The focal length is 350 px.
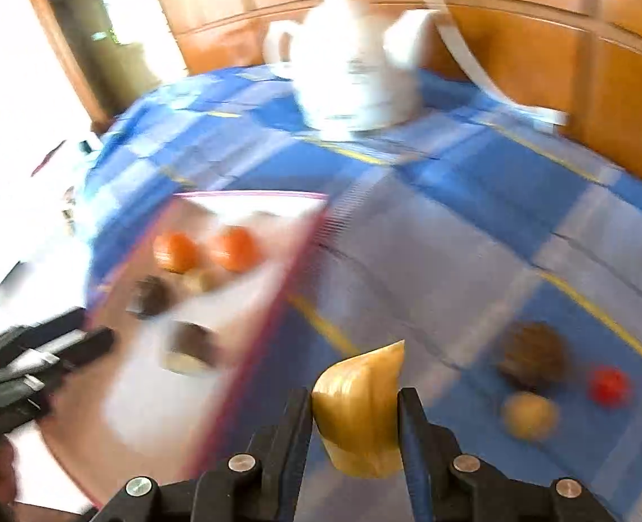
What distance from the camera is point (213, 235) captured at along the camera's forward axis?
0.348 m

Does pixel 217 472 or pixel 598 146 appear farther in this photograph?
pixel 598 146

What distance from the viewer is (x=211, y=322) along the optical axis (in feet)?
0.893

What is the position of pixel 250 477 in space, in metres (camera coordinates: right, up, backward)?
(-0.018, -0.049, -0.068)

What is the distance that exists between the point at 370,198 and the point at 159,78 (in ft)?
14.756

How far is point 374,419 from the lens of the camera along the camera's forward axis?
10.0 centimetres

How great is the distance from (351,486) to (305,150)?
368mm

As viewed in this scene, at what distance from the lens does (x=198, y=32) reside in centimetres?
99.8

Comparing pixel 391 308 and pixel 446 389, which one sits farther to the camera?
pixel 391 308

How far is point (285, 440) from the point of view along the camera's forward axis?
0.083m

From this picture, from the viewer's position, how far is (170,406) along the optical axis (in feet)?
0.754

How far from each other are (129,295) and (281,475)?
317mm

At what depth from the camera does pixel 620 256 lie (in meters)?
0.215

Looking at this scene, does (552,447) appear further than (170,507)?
Yes

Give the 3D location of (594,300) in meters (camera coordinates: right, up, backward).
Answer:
(0.206, -0.023, -0.201)

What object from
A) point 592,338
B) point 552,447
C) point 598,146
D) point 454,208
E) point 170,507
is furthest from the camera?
point 598,146

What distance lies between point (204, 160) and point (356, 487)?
0.464 meters

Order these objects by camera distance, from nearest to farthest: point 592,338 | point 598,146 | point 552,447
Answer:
point 552,447 < point 592,338 < point 598,146

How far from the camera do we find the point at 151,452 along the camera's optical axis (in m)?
0.207

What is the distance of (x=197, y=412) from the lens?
221mm

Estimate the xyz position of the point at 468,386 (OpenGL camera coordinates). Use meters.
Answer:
(0.092, -0.077, -0.192)

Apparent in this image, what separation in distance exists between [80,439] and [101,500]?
68mm

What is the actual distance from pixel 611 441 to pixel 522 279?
13.8cm
